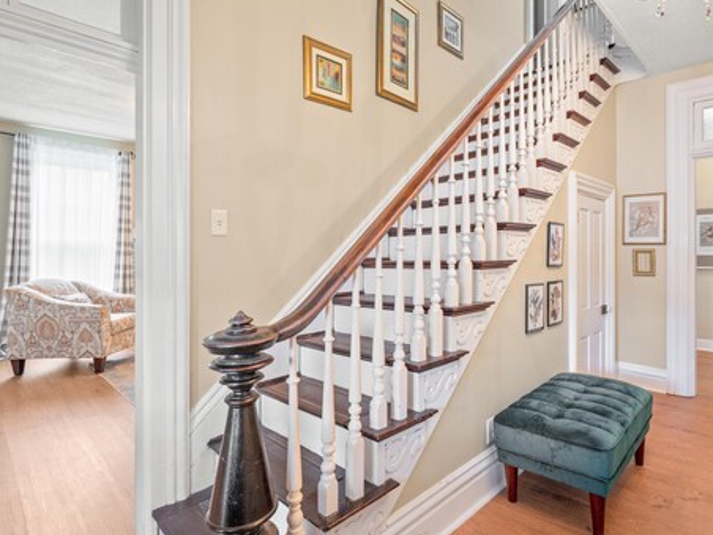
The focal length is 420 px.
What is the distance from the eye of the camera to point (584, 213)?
333 cm

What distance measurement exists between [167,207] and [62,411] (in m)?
2.60

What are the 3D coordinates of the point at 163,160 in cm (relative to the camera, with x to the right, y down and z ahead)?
(-80, -45, 189)

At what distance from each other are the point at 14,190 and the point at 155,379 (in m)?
5.10

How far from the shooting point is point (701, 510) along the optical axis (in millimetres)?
1859

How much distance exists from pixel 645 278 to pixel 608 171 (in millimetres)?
1068

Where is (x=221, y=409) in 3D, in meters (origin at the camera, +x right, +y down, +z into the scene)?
(-0.62, 0.68, 2.04)

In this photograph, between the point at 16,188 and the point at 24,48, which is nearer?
the point at 24,48

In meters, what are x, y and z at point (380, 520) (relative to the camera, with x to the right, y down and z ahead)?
(0.10, 0.97, 1.57)

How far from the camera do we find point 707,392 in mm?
3478

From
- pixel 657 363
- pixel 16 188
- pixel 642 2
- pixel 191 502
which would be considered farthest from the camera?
pixel 16 188

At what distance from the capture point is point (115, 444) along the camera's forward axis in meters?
2.89

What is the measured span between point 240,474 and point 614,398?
2.05 m

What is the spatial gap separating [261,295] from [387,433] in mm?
1050

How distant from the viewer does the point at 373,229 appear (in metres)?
1.58

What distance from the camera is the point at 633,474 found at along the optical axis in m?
2.22

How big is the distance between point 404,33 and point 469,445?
8.97ft

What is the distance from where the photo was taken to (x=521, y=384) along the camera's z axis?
246 cm

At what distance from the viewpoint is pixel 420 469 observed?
180 cm

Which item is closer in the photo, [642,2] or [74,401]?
[642,2]

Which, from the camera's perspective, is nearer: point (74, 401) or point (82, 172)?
point (74, 401)

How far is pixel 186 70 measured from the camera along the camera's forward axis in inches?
76.8

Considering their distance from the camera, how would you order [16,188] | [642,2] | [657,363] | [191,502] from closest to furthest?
1. [191,502]
2. [642,2]
3. [657,363]
4. [16,188]
